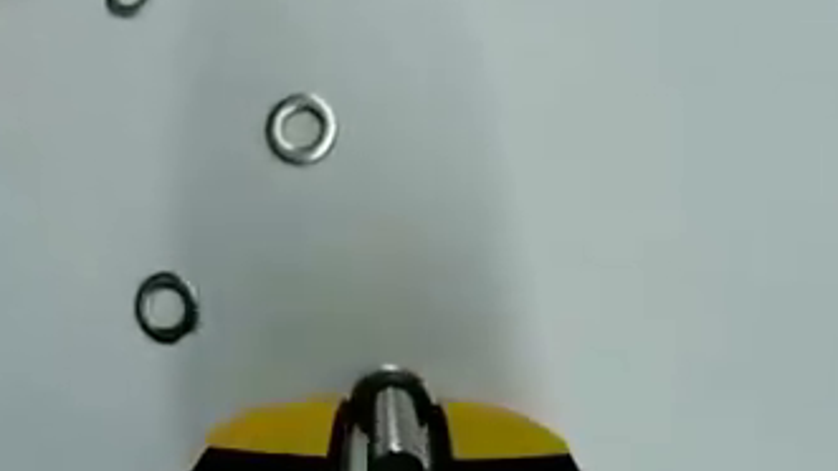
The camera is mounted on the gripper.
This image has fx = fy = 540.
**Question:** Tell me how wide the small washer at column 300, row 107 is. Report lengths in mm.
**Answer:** That'd be about 19 mm.

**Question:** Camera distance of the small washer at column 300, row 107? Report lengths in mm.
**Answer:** Its depth is about 144 mm.

